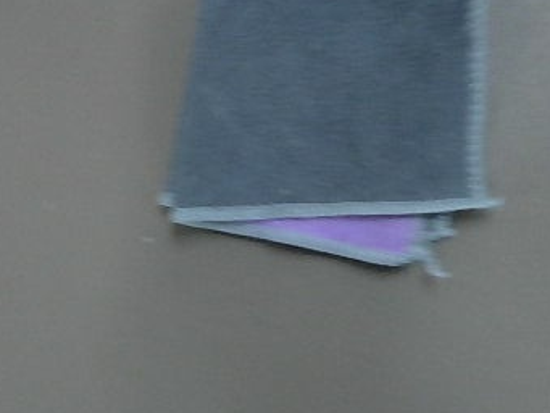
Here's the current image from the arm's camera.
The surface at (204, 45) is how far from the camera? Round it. 36 cm
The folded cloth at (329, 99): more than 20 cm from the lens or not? yes
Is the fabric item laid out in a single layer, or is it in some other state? The fabric item is folded, with one layer resting over another.
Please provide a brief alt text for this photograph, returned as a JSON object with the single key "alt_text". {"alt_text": "A dark grey cloth with pale stitched edges and a purple patch showing beneath, lying on a plain brownish-grey surface."}
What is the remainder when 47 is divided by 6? The remainder when 47 is divided by 6 is 5.
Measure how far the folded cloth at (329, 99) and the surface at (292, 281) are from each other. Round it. 9 cm
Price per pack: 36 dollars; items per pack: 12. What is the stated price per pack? 36 dollars
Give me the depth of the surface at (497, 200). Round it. 32 cm
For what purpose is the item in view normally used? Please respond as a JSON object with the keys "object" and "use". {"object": "cloth", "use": "wiping or cleaning surfaces"}
